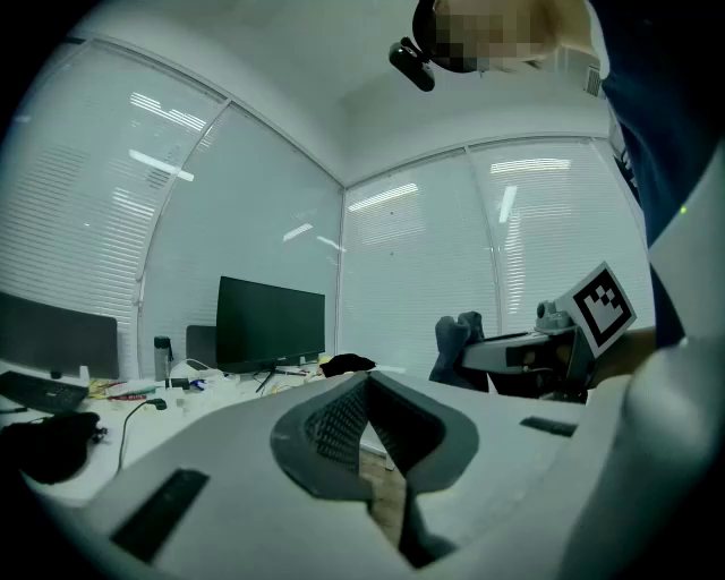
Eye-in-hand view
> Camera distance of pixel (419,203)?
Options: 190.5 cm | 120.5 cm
120.5 cm
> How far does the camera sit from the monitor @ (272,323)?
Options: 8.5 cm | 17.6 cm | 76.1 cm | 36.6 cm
76.1 cm
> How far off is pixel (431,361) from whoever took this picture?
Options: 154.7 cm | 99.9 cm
99.9 cm
